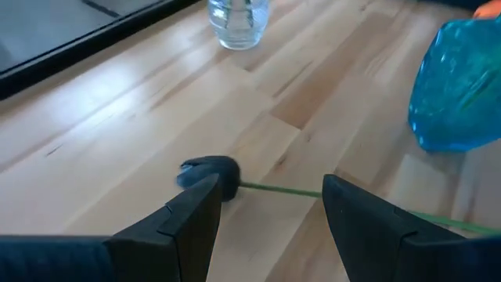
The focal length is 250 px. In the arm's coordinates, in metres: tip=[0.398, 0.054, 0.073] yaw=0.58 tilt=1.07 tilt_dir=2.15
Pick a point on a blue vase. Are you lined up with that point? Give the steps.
Blue vase: at (455, 105)
Going straight down, the gripper lands at: (267, 250)
Gap right in the image: about 0.137 m
Gap up in the image: about 0.083 m
Image right, in the arm's axes = (cos(yaw), sin(yaw)) = (cos(0.58), sin(0.58)) = (0.836, 0.548)
Image up, in the arm's axes = (-sin(yaw), cos(yaw)) = (-0.548, 0.836)
Move = gap right * image right + gap up * image up = 0.137 * (0.836, 0.548) + 0.083 * (-0.548, 0.836) = (0.069, 0.144) m
Goal = tip + move = (0.398, 0.054) + (0.069, 0.144) = (0.467, 0.198) m
Length of the move = sqrt(0.069^2 + 0.144^2) = 0.160 m
Lined up (within 0.02 m)? 0.160 >= 0.02, so no
